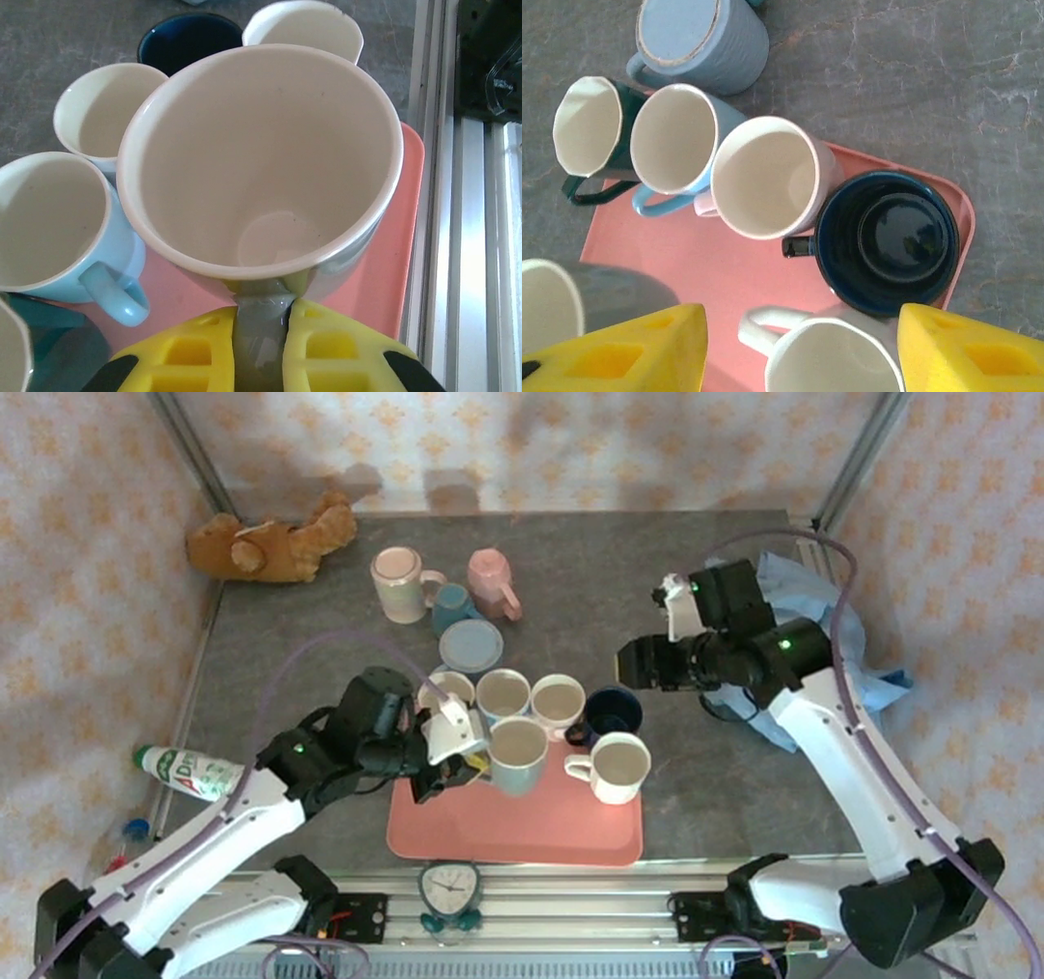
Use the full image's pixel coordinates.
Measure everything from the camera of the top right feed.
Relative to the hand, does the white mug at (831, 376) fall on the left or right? Right.
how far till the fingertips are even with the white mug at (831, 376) 10.1 centimeters.
